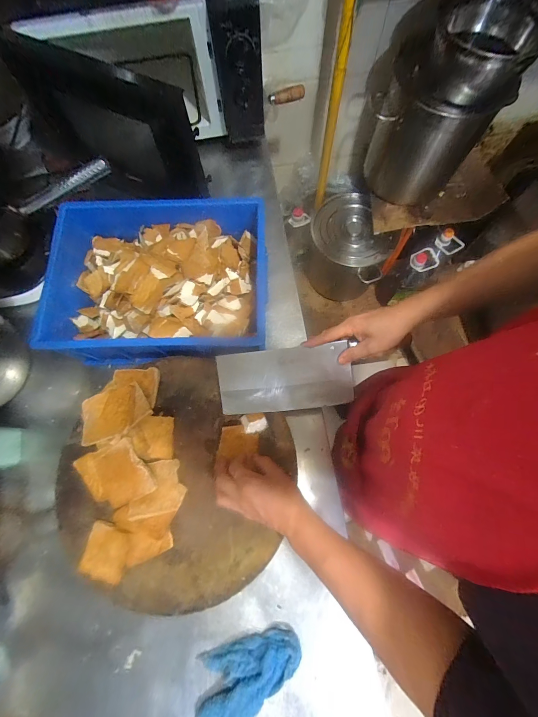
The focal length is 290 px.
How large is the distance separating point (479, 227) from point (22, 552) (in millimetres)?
1661

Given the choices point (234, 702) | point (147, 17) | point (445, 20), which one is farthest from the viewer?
point (445, 20)

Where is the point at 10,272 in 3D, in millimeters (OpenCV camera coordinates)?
(-585, -195, 662)

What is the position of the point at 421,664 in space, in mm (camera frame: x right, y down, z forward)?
(145, 292, 280)

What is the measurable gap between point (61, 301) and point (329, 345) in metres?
0.52

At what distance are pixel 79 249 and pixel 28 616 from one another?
2.320 ft

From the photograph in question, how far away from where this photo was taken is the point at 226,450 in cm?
51.2

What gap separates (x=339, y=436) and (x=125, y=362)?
520 mm

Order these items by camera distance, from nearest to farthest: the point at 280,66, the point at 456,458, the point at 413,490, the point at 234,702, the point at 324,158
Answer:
the point at 456,458 < the point at 413,490 < the point at 234,702 < the point at 280,66 < the point at 324,158

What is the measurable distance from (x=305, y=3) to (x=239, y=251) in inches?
24.26

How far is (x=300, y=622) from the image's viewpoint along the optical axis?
0.51 m

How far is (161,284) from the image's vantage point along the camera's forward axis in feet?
1.71

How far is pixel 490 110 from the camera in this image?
2.879 ft

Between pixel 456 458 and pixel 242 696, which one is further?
pixel 242 696

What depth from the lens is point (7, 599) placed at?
546 mm

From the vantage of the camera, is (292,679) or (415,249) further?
(415,249)

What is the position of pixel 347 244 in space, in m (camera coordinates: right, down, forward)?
(0.329, -0.477, 1.223)

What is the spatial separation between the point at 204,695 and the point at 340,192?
1571mm

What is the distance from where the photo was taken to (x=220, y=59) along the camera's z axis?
61.3 centimetres

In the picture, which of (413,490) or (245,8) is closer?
(413,490)

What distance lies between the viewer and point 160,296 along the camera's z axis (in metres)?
0.52

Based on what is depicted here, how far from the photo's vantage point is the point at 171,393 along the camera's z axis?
0.56 meters

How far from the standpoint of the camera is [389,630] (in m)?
0.30
